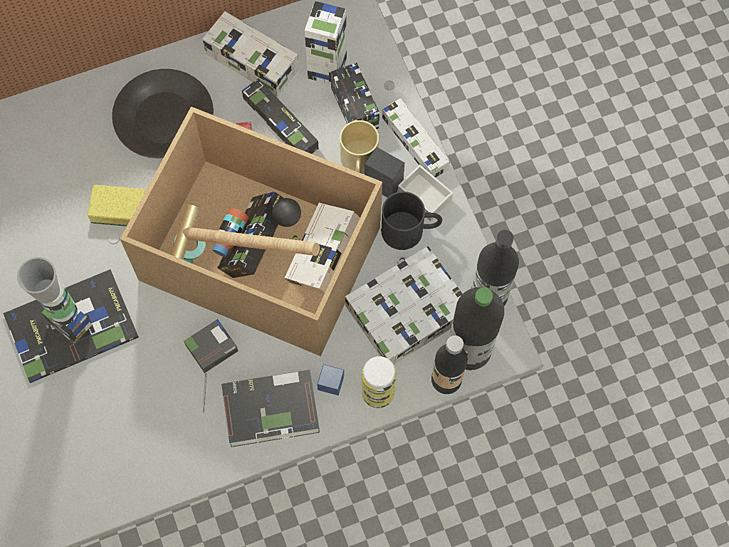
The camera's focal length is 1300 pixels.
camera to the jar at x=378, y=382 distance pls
~2.38 meters.
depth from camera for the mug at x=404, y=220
~2.65 meters.
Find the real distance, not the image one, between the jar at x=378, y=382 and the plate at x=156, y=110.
~0.80 meters.
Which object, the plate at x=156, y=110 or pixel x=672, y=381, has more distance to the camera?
Pixel x=672, y=381.
